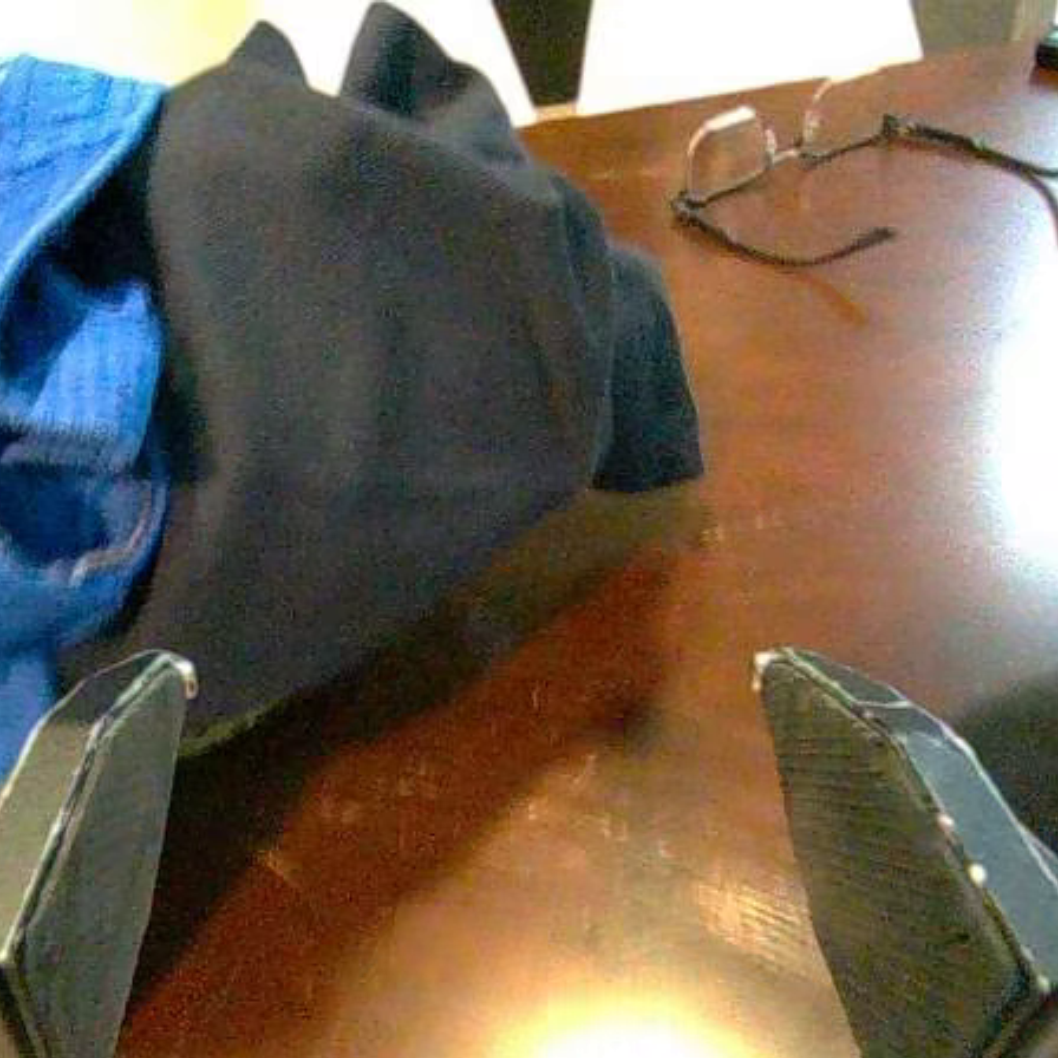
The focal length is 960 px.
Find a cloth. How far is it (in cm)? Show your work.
Location: (421, 348)
Opposite edges: (162, 118), (432, 603)
Apparent span = sqrt((432 - 162)^2 + (603 - 118)^2) = 555 px
Actual span ≈ 12.8 cm
Distance = focal length * actual span / apparent span = 960 * 12.8 / 555 = 22.1 cm
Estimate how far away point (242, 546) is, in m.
0.201
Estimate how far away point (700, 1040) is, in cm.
21.2
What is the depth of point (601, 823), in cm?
26.1
